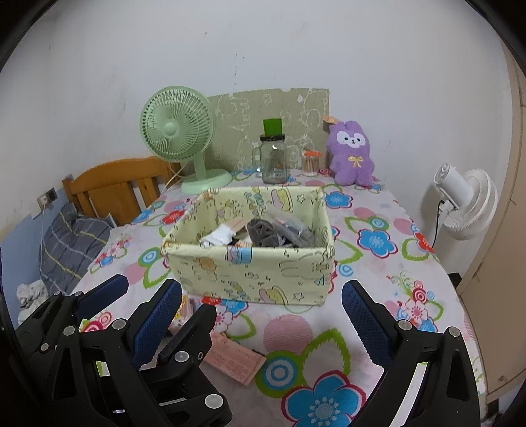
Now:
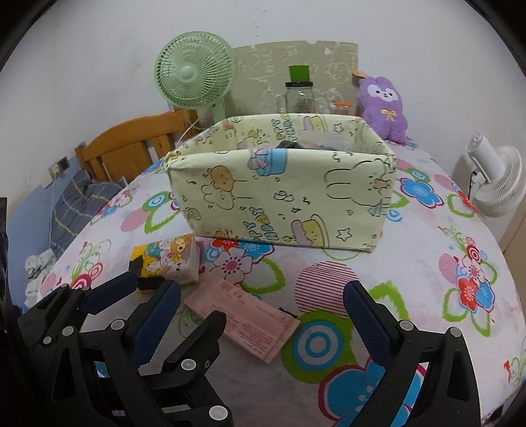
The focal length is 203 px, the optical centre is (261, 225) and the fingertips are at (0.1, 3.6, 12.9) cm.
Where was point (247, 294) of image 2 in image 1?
[230, 340]
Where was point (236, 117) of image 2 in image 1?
[215, 187]
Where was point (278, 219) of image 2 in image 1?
[249, 288]
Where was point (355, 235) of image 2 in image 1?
[306, 296]
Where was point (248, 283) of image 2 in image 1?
[230, 333]
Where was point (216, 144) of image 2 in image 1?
[199, 218]
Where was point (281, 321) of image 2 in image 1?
[254, 358]
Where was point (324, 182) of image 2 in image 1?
[279, 268]
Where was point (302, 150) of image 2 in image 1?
[263, 246]
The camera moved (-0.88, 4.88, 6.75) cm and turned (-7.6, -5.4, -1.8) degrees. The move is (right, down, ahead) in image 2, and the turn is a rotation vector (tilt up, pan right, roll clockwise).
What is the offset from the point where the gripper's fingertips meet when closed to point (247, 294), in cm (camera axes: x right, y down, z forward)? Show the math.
Same point in image 1: (230, 340)
Lens distortion: too large to triangulate
Depth by eye ~ 15.3 cm
Right of the camera ~ -1.1 cm
Down from the camera ~ 5.4 cm
Offset = (right, down, depth) - fingertips = (-1.1, 5.4, 15.3) - (0.1, 3.6, 12.9) = (-1.2, 1.8, 2.4) cm
Between the fingers? no
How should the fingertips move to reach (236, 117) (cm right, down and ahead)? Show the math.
Same point in image 1: (215, 187)
Lens distortion: too large to triangulate
Depth by eye ~ 26.3 cm
Right of the camera ~ -3.6 cm
Down from the camera ~ -15.6 cm
Offset = (right, down, depth) - fingertips = (-3.6, -15.6, 26.3) - (0.1, 3.6, 12.9) = (-3.7, -19.2, 13.4) cm
Between the fingers? no
